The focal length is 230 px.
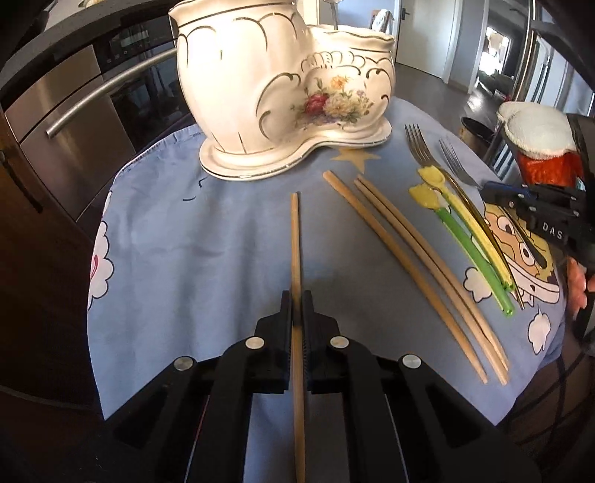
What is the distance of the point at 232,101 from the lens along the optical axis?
11.1 centimetres

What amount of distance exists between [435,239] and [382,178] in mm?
71

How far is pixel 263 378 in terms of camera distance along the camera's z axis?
6.4 cm

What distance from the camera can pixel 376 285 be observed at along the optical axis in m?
0.132

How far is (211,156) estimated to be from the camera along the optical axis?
175 mm

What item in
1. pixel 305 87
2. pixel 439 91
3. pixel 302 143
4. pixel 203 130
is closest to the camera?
pixel 305 87

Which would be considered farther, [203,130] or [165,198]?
[165,198]

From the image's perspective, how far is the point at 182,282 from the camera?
0.130 meters

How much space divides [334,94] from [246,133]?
0.226 ft

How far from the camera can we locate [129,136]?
1.152ft

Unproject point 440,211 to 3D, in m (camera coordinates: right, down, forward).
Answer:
(0.121, -0.027, 0.162)

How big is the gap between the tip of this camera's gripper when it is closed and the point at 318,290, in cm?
1.6

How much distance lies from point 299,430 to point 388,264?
0.112 meters

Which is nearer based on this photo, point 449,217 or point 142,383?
point 142,383

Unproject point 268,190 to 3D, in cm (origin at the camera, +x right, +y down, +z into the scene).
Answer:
(-2.0, -4.1, 17.5)

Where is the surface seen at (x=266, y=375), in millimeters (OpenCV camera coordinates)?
(-9, 42, 65)

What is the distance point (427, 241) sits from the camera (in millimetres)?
147

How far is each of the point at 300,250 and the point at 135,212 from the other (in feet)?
0.473

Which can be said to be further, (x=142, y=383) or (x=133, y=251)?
(x=133, y=251)

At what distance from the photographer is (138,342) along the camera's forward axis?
10.9 cm

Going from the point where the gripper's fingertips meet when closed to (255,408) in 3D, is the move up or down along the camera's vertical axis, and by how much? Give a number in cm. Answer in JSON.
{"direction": "down", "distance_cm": 5.0}

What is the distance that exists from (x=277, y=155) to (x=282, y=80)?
0.062m

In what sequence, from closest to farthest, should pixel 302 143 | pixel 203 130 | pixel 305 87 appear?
pixel 305 87 < pixel 203 130 < pixel 302 143

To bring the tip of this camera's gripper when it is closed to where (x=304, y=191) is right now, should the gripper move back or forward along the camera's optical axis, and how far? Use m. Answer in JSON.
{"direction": "forward", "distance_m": 0.044}

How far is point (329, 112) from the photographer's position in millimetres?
151

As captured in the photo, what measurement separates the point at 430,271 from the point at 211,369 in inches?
5.46

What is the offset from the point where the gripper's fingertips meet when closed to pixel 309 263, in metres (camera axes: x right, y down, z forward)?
(0.009, -0.023, 0.011)
